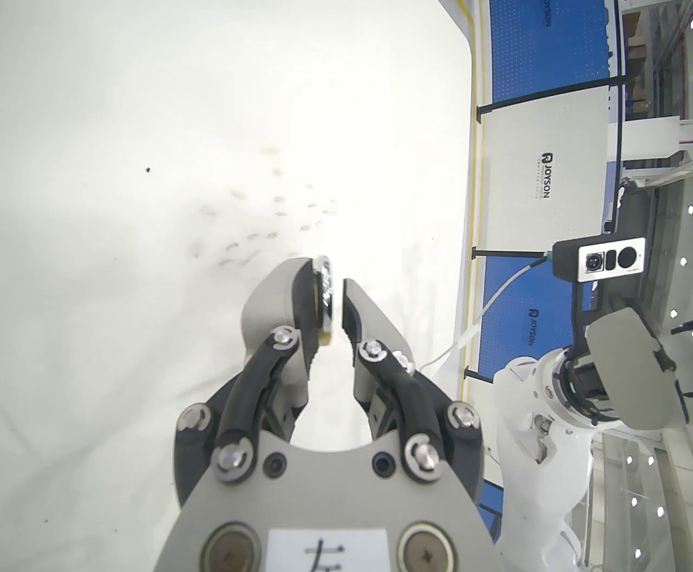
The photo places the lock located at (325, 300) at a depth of 11.1 centimetres.
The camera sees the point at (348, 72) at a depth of 20.4 centimetres.
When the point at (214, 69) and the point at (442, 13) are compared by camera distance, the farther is the point at (442, 13).
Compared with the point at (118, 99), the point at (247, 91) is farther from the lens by 4.2 centimetres.
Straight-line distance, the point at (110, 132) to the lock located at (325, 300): 11.9 centimetres.
